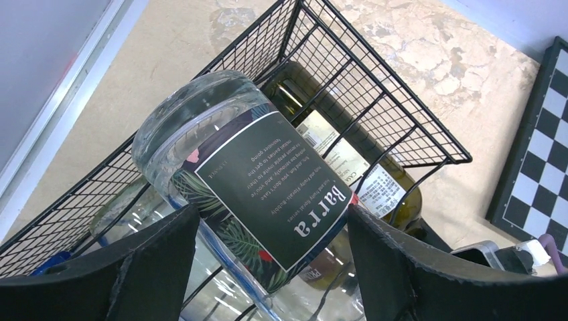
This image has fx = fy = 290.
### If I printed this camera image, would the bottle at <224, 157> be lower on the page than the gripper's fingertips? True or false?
False.

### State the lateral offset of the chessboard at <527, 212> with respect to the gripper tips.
My estimate is 33.9 cm to the right.

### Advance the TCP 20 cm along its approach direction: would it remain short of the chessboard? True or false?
false

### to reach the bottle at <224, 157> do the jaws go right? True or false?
false

